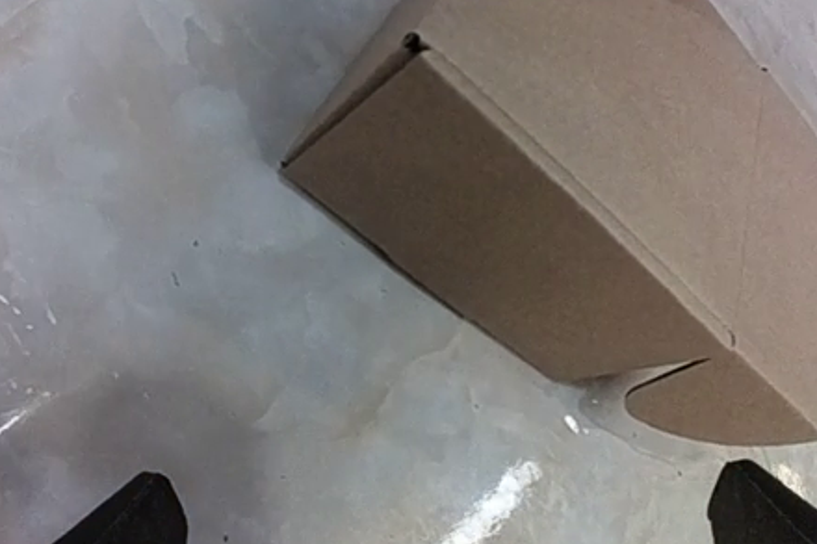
Find the left/right offset of the box at (556, 138) relative to the tips of the gripper. Measure in millimeters. Count right as positive. +23
How far must you still advance to be level with the box at (556, 138)? Measure in millimeters. 56
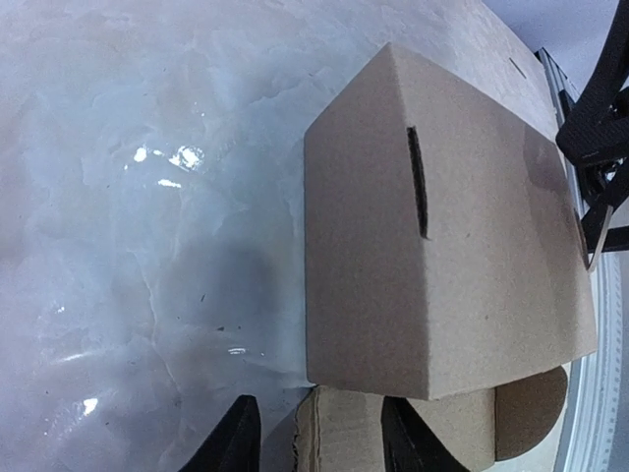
Find the left/right offset of the cardboard at (448, 282) relative to the tips of the gripper. Measure in millimeters. Use signs: + is right. +29
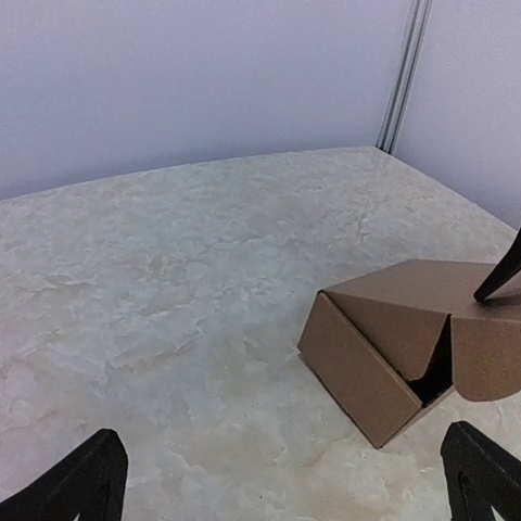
Find the left/right offset of the box at (401, 333) relative to the tips of the gripper. Measure in millimeters. Count right as positive. +69
